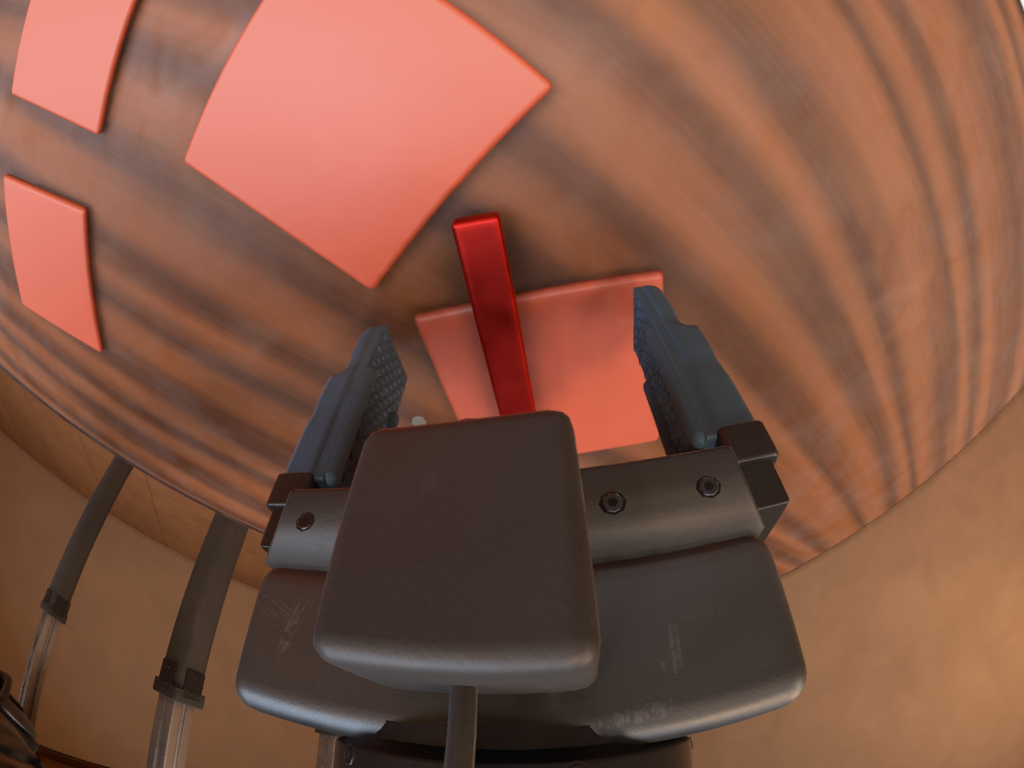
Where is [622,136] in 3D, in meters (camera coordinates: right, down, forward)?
(0.040, -0.090, 0.127)

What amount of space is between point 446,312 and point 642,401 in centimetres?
11.0

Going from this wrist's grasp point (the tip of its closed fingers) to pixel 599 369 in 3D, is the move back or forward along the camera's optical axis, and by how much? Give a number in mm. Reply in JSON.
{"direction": "forward", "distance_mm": 35}

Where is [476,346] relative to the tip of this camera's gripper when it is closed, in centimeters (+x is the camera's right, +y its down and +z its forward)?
(-1.6, 0.2, 2.6)

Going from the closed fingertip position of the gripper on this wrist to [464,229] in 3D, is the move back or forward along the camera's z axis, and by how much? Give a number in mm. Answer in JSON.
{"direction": "back", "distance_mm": 19}

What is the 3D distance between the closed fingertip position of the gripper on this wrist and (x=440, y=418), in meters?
0.09

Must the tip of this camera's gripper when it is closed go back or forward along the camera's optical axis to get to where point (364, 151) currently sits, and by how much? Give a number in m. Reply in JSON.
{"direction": "back", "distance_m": 0.033}

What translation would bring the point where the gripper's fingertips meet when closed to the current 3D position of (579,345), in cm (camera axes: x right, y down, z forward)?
(3.1, 0.2, 2.6)

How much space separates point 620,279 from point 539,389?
6.8 cm

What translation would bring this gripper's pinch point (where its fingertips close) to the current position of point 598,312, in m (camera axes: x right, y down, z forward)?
(0.037, -0.011, 0.014)

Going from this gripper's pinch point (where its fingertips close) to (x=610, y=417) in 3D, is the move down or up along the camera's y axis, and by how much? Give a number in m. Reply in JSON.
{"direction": "down", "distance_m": 0.037}

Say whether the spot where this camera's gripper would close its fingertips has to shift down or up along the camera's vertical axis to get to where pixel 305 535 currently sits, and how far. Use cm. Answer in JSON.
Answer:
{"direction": "down", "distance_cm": 5.0}

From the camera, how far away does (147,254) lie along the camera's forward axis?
0.14m

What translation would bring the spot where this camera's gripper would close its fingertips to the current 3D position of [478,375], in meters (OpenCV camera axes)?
(-0.016, 0.015, 0.037)

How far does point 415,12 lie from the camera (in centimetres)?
9.1

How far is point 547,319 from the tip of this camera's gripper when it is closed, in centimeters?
2.4

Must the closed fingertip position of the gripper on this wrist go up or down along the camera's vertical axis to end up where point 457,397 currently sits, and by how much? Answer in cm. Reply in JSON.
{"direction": "down", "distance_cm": 2.6}

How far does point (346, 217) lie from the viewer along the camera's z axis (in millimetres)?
140

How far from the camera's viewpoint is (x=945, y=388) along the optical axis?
8.36 inches

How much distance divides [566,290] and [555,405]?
2.59 inches
